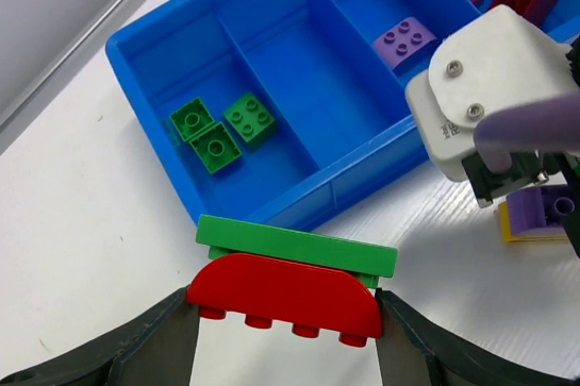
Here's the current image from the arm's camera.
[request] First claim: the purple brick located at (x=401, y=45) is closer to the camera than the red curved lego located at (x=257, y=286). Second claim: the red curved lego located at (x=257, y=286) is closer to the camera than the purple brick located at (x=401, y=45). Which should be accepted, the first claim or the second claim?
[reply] the second claim
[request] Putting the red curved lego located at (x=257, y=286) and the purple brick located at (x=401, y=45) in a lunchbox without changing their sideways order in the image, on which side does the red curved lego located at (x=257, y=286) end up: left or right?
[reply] left
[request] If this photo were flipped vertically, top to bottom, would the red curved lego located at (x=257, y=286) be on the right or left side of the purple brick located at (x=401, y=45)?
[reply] left
